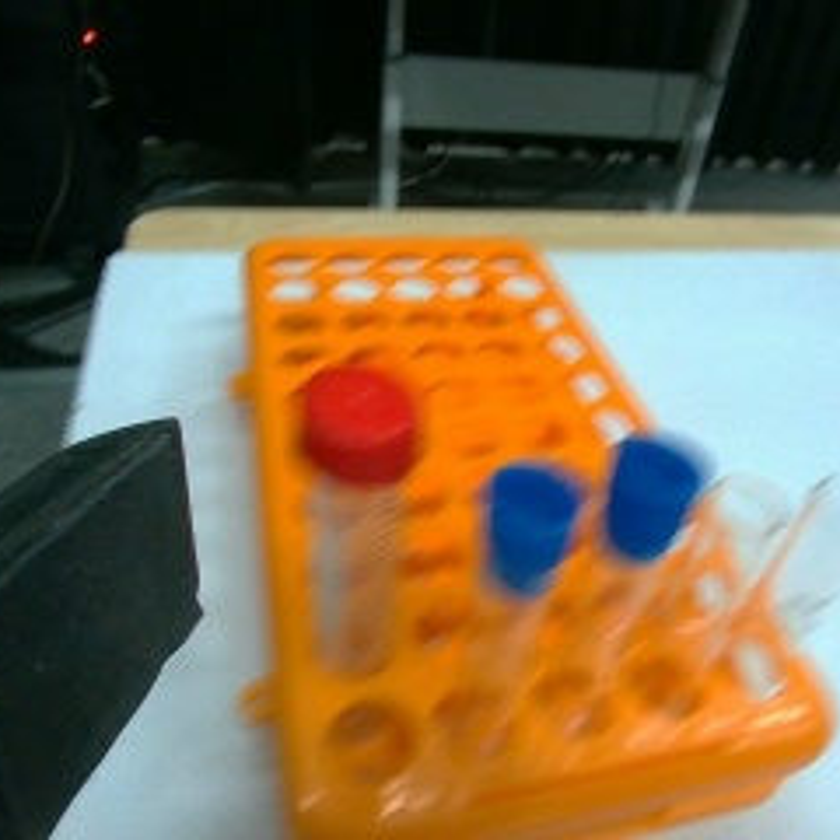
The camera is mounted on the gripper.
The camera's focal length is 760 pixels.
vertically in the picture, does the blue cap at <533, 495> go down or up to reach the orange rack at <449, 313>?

up

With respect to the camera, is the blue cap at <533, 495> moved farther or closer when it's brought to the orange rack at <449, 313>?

farther

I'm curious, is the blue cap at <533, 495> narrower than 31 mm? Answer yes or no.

yes

